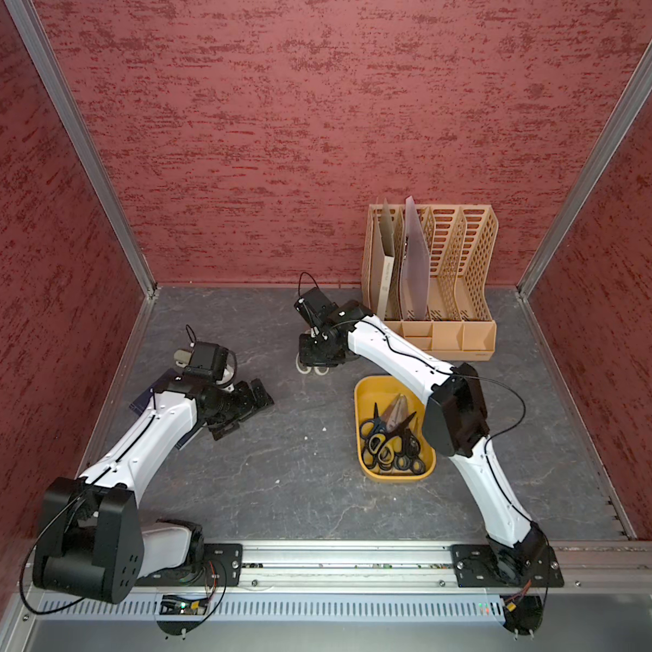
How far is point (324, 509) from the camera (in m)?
0.83
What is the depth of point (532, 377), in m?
1.04
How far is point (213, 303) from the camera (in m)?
1.19
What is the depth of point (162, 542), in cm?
56.8
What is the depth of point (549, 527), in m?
0.81
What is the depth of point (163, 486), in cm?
85.3
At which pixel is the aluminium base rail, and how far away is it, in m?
(287, 564), 0.772 m
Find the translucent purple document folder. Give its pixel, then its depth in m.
(415, 299), 1.190 m
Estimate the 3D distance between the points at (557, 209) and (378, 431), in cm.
75.9
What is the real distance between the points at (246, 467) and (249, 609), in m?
0.26
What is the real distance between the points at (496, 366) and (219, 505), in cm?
77.1
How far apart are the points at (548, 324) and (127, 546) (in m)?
1.18
